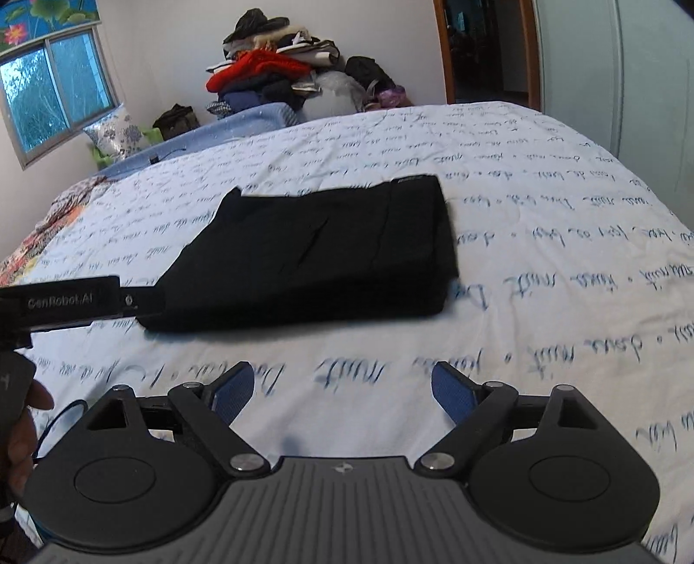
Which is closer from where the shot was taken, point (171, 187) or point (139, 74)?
point (171, 187)

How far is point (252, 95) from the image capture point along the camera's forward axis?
1689 mm

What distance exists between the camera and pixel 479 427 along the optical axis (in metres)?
0.069

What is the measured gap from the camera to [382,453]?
0.150 metres

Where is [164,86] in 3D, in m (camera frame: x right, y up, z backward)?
(-1.727, 1.975, -2.306)

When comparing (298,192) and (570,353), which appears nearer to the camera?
(570,353)

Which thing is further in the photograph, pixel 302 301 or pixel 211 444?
pixel 302 301

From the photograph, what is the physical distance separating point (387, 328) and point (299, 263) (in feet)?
0.273

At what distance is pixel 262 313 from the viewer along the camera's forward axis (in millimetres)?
230

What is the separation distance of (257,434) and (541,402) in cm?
14.9

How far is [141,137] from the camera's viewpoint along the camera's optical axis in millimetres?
2003

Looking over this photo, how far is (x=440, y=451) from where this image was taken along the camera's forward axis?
0.201ft

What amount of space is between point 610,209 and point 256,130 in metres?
1.196

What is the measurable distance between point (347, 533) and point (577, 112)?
1317mm

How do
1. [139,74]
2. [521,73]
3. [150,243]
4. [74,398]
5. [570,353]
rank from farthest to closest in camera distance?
[521,73], [139,74], [150,243], [74,398], [570,353]

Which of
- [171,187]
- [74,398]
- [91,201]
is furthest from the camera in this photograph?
[91,201]

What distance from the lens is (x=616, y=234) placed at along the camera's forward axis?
0.764 feet

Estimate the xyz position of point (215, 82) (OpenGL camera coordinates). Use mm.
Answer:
(-901, 1470, -1796)

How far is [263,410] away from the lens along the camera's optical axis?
0.599ft

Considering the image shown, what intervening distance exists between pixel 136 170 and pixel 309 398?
1611mm

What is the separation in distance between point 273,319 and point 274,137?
0.676 metres

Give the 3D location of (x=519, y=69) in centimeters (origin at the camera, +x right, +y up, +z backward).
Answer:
(208.6, 264.5, -275.7)

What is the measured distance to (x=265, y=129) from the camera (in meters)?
1.109
